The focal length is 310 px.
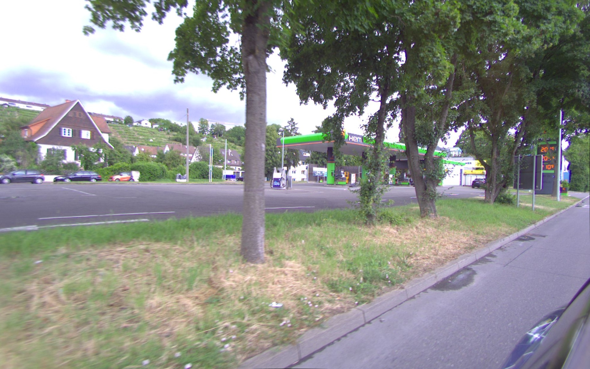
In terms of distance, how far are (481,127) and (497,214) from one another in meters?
9.36

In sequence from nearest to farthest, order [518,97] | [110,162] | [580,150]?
[518,97]
[110,162]
[580,150]

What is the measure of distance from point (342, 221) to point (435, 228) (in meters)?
2.57

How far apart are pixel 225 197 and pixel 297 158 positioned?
65890 millimetres

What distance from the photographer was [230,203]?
37.7 feet

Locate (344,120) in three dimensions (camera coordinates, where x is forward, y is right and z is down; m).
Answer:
(8.36, 1.47, -1.59)

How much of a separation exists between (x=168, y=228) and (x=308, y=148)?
35.6 metres

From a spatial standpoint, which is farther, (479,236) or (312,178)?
(312,178)

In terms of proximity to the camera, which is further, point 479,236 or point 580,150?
point 580,150

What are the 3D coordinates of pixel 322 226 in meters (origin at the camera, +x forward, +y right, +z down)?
(6.57, 0.68, 0.94)

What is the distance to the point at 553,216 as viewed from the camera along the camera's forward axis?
13.6m

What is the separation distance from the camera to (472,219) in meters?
9.44

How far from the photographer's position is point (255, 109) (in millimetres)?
4141

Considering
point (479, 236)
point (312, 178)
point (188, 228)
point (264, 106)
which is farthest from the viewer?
point (312, 178)

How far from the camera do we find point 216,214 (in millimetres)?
6594

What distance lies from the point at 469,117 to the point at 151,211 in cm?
1477

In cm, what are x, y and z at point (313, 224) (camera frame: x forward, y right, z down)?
(667, 49, 93)

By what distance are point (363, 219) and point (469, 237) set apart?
96.9 inches

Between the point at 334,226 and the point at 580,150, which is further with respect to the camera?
the point at 580,150

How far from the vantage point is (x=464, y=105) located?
1638 cm

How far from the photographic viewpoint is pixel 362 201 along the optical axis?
763 centimetres

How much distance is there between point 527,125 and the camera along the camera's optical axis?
14830mm

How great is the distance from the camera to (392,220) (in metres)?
8.20
